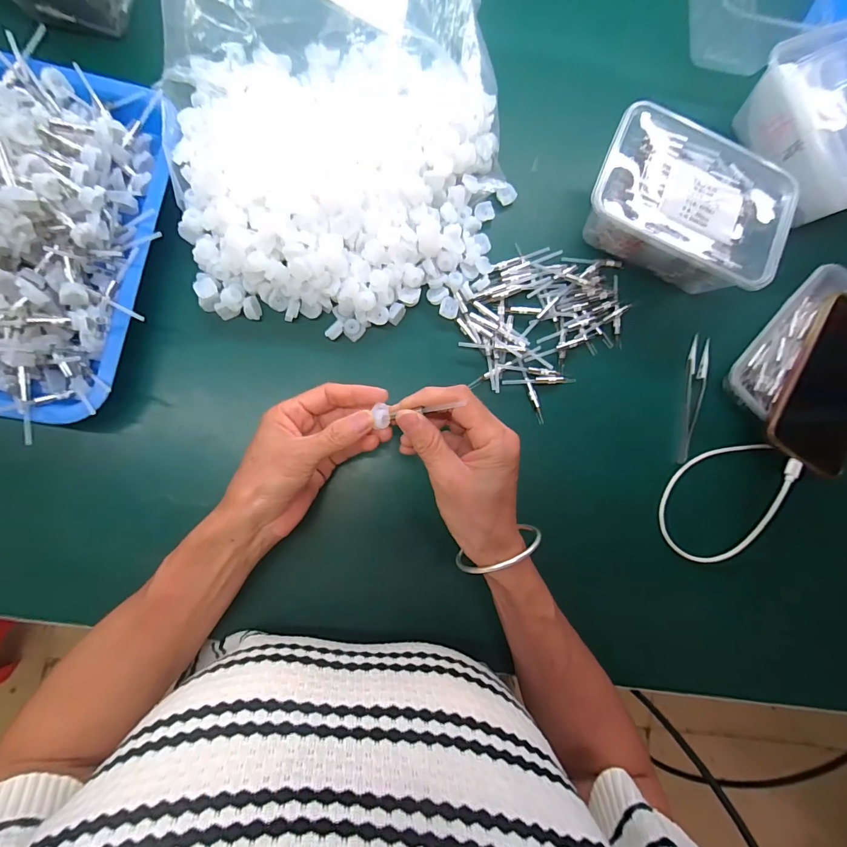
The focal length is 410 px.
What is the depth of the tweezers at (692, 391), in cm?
39.1
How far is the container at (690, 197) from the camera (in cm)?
37.4
